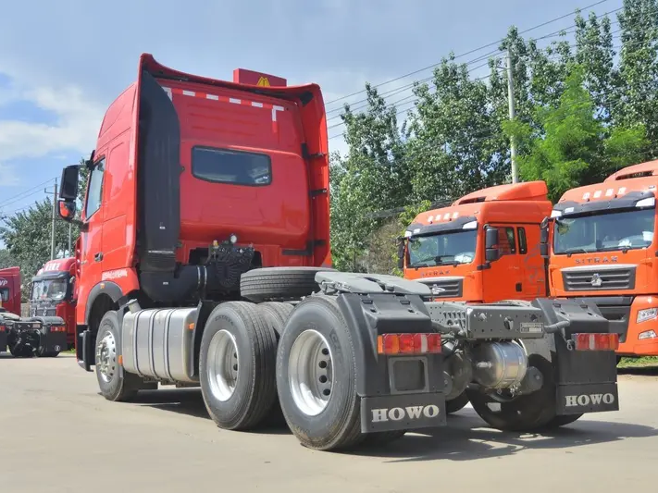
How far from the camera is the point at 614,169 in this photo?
77.9ft

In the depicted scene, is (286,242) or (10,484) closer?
(10,484)

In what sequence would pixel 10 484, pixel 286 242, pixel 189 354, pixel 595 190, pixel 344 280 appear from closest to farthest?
1. pixel 10 484
2. pixel 344 280
3. pixel 189 354
4. pixel 286 242
5. pixel 595 190

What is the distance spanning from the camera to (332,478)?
16.8ft

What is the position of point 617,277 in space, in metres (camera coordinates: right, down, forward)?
(4.54, 0.50, 12.69)

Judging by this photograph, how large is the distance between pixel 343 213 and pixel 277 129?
68.4ft

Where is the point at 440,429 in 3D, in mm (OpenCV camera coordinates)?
(1029, 1684, 7424)

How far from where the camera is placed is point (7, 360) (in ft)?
70.4

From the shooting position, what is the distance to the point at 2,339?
2232 centimetres

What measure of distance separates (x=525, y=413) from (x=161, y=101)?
5156 millimetres

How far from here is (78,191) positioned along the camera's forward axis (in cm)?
1041

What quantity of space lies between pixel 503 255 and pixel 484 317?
946 centimetres

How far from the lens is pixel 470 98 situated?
31.2m

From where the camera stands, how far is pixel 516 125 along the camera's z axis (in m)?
24.1

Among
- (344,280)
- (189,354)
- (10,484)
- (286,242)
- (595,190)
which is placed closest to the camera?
(10,484)

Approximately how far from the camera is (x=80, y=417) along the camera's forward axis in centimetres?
837

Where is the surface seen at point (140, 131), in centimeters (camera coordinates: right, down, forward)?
(-210, -127, 901)

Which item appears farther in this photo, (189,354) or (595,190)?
(595,190)

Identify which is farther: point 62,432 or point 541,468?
point 62,432

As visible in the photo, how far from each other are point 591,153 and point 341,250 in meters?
10.9

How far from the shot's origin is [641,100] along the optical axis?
2847cm

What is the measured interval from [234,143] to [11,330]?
15703mm

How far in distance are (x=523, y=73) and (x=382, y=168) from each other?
22.3ft
